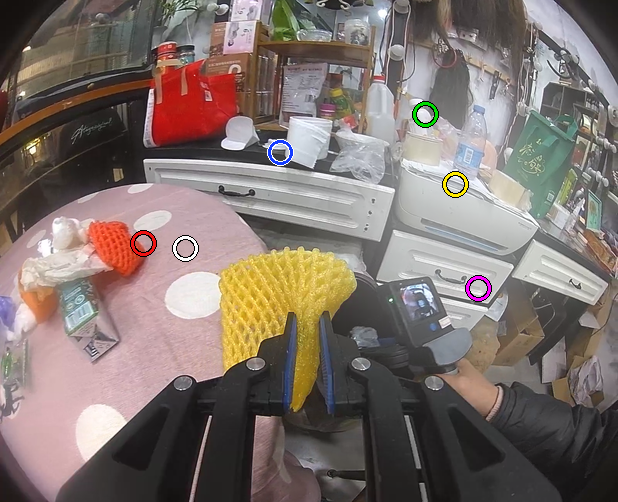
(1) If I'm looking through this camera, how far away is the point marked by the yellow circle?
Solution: About 433 millimetres.
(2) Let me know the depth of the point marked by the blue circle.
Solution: About 544 millimetres.
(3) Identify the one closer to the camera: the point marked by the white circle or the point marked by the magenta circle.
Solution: The point marked by the white circle.
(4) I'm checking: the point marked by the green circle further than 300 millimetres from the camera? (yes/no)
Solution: Yes.
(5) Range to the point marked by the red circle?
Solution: About 283 millimetres.
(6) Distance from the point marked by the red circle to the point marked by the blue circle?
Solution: About 393 millimetres.
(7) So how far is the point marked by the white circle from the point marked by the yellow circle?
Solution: About 529 millimetres.
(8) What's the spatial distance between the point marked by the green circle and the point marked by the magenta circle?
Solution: About 530 millimetres.
